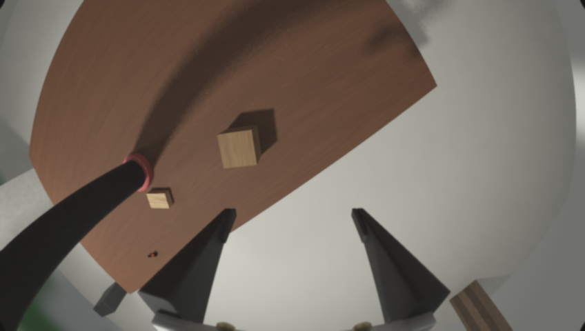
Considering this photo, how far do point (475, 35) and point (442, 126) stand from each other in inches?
28.97

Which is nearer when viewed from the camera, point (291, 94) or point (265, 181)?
point (291, 94)

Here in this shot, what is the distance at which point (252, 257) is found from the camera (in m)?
1.257

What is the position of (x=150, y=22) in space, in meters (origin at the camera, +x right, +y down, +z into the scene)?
(-0.304, -0.307, 0.292)

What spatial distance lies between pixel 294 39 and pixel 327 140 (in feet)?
0.655

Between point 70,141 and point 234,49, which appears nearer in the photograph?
point 234,49

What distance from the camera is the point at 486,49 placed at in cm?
80.1

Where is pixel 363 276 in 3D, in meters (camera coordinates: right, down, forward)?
(0.538, 0.842, 1.350)

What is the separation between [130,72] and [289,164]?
416 mm

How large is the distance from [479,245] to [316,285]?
1.719 m

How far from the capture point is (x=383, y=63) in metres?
0.338

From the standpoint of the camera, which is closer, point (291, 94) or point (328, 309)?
point (291, 94)

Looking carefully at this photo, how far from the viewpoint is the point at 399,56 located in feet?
1.088

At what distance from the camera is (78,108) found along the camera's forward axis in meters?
0.338

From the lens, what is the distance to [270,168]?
1.325 feet

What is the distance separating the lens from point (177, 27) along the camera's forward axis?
0.304m

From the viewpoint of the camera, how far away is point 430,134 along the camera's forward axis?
3.291ft
